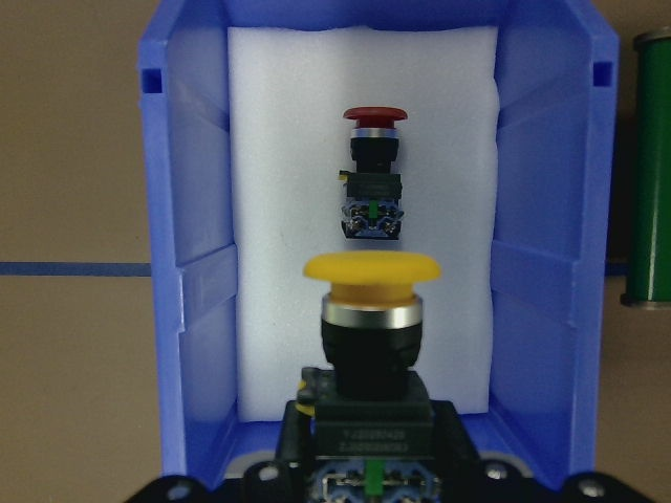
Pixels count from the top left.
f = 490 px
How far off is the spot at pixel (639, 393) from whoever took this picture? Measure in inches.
14.5 inches.

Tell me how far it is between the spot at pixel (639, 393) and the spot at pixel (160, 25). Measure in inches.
15.8 inches.

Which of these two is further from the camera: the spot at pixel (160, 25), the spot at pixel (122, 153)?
The spot at pixel (122, 153).

